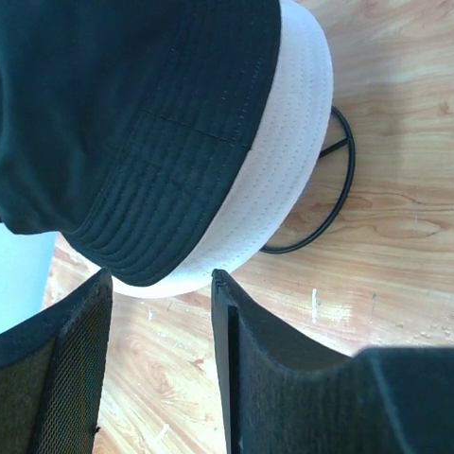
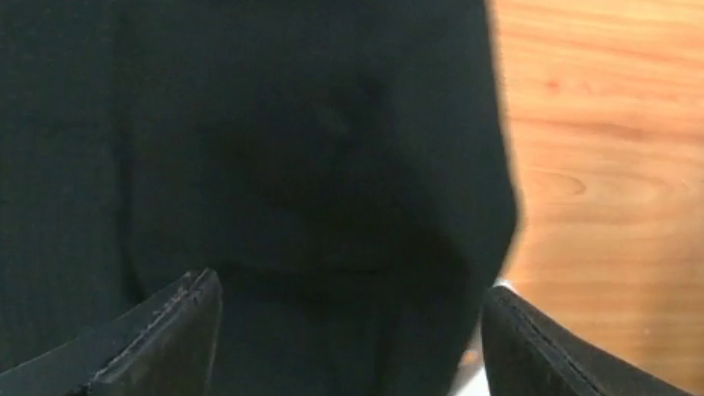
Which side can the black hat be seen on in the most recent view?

left

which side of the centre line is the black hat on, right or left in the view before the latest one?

left

